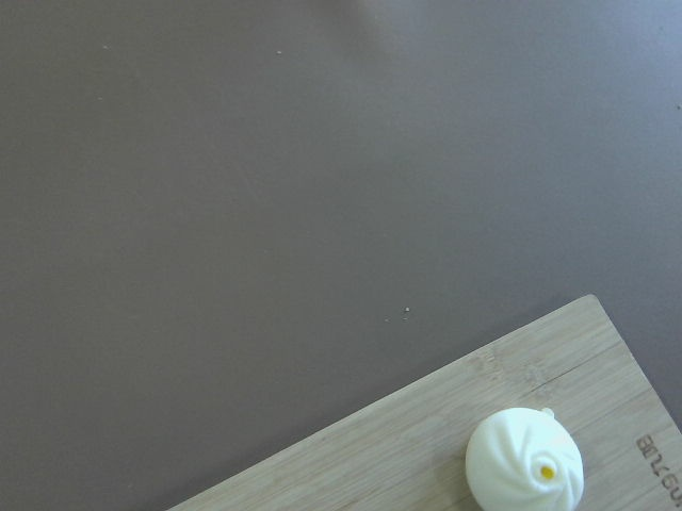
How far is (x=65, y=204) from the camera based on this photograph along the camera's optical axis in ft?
1.031

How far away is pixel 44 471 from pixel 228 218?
0.174m

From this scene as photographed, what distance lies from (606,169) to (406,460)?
0.827 feet

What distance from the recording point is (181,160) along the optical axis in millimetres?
331

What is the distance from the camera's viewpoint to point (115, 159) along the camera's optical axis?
0.327m

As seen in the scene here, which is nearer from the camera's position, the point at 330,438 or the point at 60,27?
the point at 330,438

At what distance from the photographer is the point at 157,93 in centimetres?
34.6

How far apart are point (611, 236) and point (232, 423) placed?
278 mm

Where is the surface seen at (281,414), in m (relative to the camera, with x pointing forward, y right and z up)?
(0.286, -0.034, -0.090)

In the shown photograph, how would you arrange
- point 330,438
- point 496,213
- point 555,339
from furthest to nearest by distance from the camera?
point 496,213, point 555,339, point 330,438

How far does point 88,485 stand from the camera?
265 millimetres

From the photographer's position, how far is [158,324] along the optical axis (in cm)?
29.6

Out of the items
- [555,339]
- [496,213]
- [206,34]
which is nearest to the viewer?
[555,339]

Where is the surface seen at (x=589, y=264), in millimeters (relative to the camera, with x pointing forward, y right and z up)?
(335, 168, -4)

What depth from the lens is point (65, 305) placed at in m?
0.294

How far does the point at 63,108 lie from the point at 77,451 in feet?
0.732

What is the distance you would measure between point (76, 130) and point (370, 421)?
26.8cm

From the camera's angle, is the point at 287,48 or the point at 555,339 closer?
the point at 555,339

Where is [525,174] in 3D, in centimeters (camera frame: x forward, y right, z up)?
(35.3, 13.1, 6.0)

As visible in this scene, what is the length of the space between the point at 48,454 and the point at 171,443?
0.065m

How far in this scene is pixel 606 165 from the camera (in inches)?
14.23

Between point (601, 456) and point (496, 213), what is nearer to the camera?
point (601, 456)

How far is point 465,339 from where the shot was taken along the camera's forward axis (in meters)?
0.310
